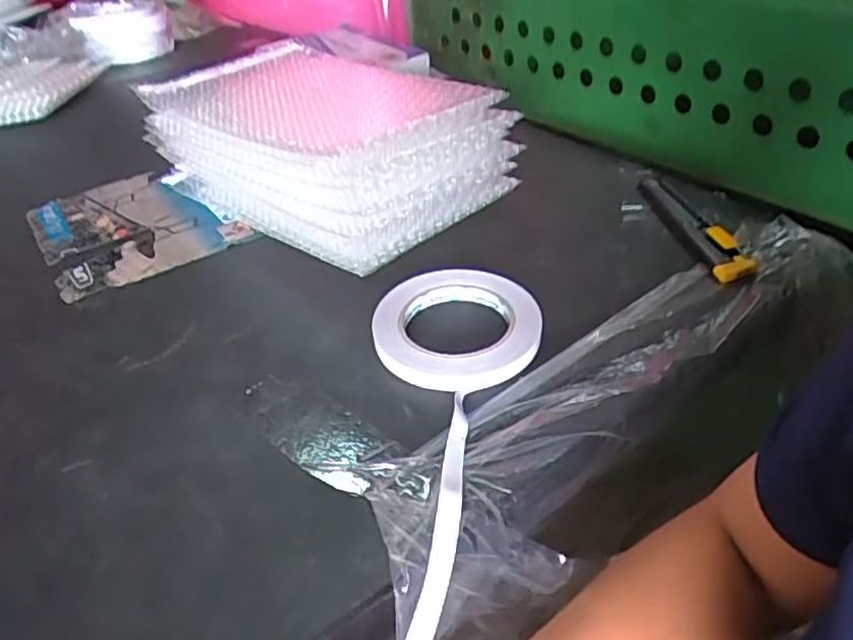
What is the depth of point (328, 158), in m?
0.55
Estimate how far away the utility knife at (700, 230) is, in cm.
55.4
